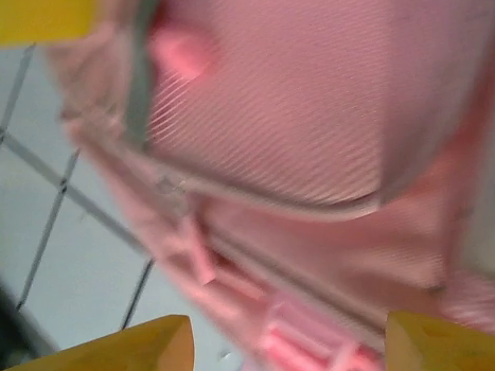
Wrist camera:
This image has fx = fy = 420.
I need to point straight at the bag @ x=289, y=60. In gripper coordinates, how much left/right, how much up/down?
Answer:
Right 0.1 centimetres and up 4.8 centimetres.
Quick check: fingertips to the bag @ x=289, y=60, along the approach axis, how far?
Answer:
Roughly 6.3 centimetres.
